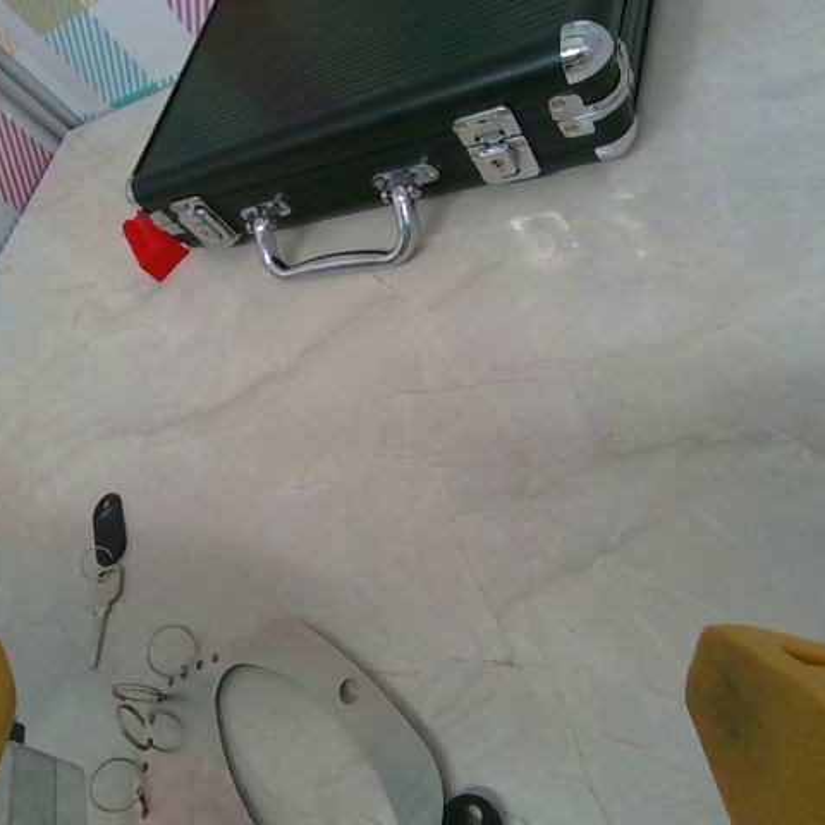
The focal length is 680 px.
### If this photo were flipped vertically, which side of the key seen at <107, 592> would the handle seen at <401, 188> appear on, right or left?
right

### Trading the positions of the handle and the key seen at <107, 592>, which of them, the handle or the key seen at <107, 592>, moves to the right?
the key

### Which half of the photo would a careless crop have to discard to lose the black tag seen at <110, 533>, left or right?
left

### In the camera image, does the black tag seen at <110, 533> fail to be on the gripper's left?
no

